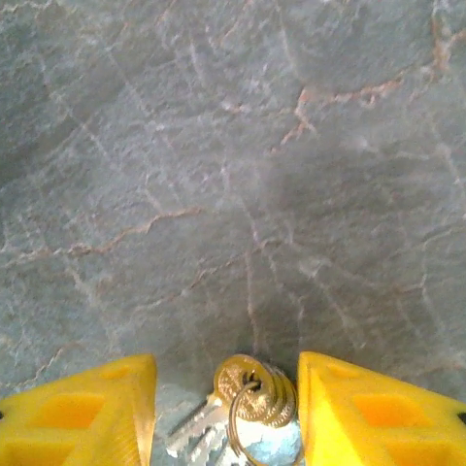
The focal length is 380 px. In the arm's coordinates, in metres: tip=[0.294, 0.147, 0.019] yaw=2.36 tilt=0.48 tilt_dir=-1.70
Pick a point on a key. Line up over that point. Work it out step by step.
Key: pixel (240, 369)
Spot straight below the gripper: (230, 368)
Error right in the picture ≈ 0.002 m
Error up in the picture ≈ 0.001 m
Picture right, in the arm's axes = (cos(yaw), sin(yaw)) = (cos(2.36), sin(2.36)) = (-0.710, 0.704)
Picture up, in the arm's axes = (-sin(yaw), cos(yaw)) = (-0.704, -0.710)
Move = error right × picture right + error up × picture up = 0.002 × (-0.710, 0.704) + 0.001 × (-0.704, -0.710) = (-0.002, 0.001) m
Target = tip + move = (0.294, 0.147) + (-0.002, 0.001) = (0.292, 0.148) m
Distance to move = √((-0.002)² + 0.001²) = 0.002 m
Lined up before moving (within 0.02 m)? 0.002 < 0.02, so yes
